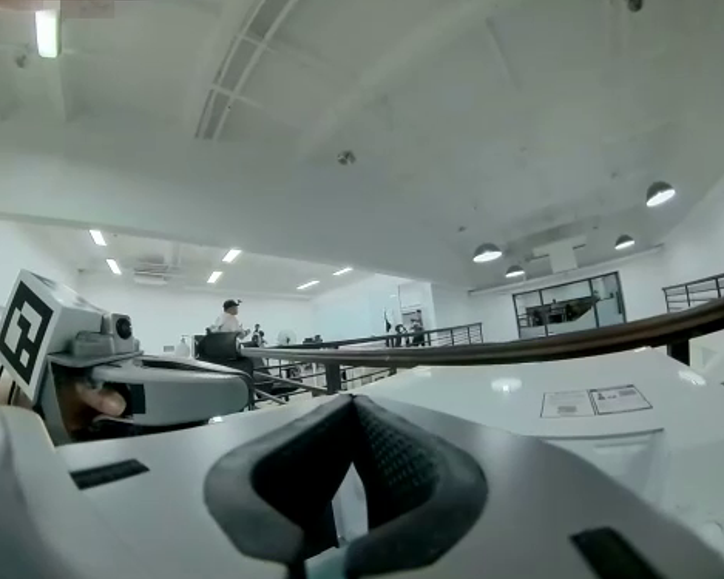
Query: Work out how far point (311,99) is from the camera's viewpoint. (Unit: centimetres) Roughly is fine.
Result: 200 centimetres.
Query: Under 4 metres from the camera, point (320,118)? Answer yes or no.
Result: Yes.
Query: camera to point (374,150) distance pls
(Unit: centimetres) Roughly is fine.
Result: 276 centimetres.
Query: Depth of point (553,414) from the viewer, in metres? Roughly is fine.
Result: 0.16 metres.
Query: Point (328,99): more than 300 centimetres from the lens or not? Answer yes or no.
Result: No.
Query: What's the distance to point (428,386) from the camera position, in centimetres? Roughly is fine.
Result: 34 centimetres.
